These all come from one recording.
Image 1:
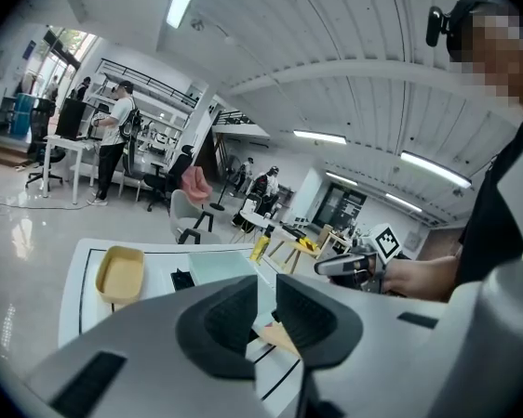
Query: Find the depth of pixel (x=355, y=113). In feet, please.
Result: roughly 6.0 ft
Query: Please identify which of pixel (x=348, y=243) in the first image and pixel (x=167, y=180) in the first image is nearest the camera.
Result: pixel (x=167, y=180) in the first image
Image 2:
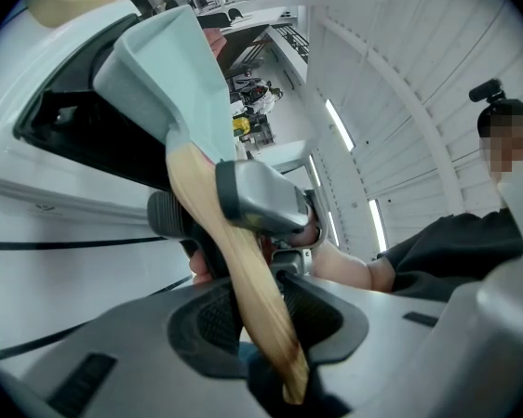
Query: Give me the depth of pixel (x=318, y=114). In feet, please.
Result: roughly 12.1 ft
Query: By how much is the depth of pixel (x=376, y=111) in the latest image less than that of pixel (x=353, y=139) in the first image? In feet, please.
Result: 3.3 ft
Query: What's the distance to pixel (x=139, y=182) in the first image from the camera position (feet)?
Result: roughly 6.2 ft
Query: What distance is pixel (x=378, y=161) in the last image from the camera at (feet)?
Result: roughly 6.6 ft
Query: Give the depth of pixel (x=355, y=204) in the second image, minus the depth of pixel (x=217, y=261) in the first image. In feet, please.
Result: 9.6 ft
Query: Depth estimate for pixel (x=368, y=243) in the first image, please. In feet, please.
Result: roughly 0.9 ft
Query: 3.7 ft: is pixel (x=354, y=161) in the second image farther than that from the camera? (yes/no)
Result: yes
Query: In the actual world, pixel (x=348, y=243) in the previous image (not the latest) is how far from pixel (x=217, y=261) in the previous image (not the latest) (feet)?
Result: roughly 11.3 ft
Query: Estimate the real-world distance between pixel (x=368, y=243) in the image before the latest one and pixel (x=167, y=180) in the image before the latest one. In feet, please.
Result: roughly 8.4 ft
